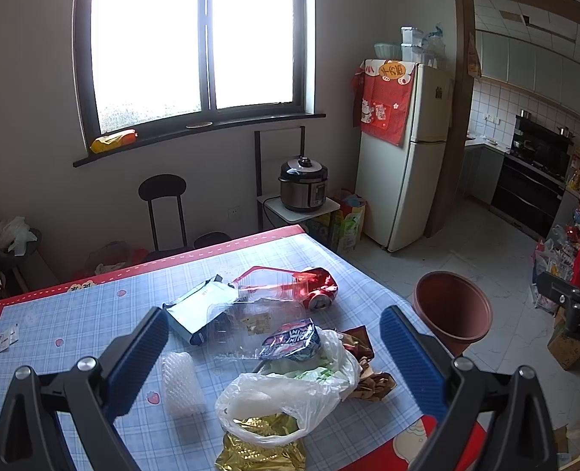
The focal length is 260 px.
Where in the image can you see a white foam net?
[181, 384]

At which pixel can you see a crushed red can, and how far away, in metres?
(320,291), 0.538 metres

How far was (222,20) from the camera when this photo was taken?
112.5cm

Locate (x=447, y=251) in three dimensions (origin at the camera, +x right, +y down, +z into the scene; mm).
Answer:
(1341, 135, 1946)

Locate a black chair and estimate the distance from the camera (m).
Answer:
(161, 206), 1.358 m

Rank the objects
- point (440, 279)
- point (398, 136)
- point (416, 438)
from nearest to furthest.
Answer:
point (416, 438) < point (440, 279) < point (398, 136)

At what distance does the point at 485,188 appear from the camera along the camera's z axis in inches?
102.67

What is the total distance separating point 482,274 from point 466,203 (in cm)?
141.5

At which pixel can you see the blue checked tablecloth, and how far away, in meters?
(61, 321), 0.454 meters

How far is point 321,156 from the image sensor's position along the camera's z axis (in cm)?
185.0

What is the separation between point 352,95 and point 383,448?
1.997 meters

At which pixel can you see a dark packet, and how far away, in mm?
[198,308], 514 mm

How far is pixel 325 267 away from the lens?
2.182 feet

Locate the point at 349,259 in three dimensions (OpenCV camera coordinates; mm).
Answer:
(428, 173, 1845)

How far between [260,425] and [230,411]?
9.4cm

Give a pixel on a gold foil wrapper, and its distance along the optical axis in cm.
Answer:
(260, 453), 28.8 cm

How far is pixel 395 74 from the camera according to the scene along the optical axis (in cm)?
132.6

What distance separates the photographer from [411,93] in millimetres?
1302

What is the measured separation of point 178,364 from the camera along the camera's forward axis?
0.373 metres

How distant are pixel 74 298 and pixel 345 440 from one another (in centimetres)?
72.7

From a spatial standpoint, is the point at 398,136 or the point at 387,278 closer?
the point at 398,136

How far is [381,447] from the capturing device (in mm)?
301
